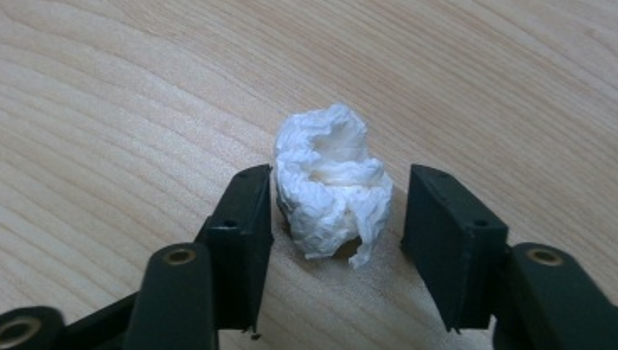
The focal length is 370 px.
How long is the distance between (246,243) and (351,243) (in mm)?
50

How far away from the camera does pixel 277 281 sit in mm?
108

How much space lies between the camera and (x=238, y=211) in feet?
0.24

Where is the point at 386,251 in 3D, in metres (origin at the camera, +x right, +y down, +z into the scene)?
(0.023, 0.023, 0.111)

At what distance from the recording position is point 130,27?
137mm

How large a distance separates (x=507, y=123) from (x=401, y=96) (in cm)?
3.7

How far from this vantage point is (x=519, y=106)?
0.13 meters

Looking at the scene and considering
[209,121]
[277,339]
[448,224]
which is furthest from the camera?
[209,121]

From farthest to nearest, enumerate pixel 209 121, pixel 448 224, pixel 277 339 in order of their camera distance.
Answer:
1. pixel 209 121
2. pixel 277 339
3. pixel 448 224

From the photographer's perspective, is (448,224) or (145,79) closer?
(448,224)

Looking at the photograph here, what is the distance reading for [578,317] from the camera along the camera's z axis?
0.05 m

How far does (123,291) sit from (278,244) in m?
0.05

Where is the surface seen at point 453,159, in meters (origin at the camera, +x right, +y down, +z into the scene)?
(0.047, -0.005, 0.120)

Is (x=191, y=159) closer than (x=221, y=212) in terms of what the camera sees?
No

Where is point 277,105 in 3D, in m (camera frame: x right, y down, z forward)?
(-0.011, -0.024, 0.126)

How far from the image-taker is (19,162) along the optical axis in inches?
4.70

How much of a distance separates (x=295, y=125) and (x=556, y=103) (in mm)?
101

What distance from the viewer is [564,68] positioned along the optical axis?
0.427 feet

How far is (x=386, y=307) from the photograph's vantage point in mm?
106

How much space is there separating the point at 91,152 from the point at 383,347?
0.11 metres

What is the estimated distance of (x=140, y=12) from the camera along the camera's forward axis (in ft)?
0.46

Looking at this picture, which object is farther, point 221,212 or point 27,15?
point 27,15

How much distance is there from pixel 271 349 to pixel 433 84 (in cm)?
10.0
